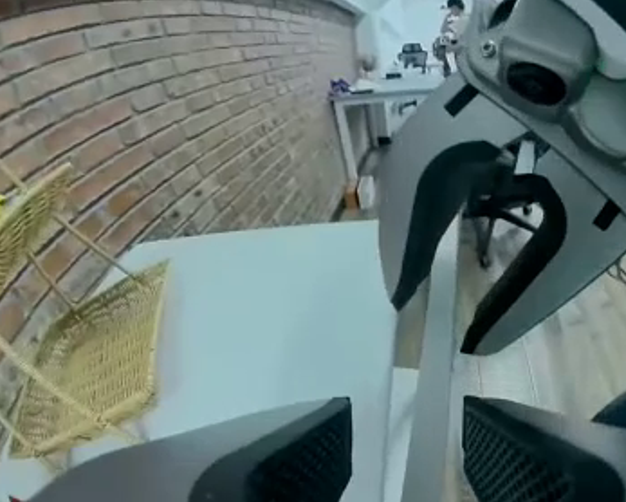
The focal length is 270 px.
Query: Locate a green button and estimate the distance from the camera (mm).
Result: Can't see any green button
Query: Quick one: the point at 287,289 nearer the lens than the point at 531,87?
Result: No
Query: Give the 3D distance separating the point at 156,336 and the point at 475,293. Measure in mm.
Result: Approximately 1240 mm
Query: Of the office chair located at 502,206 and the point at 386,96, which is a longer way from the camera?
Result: The point at 386,96
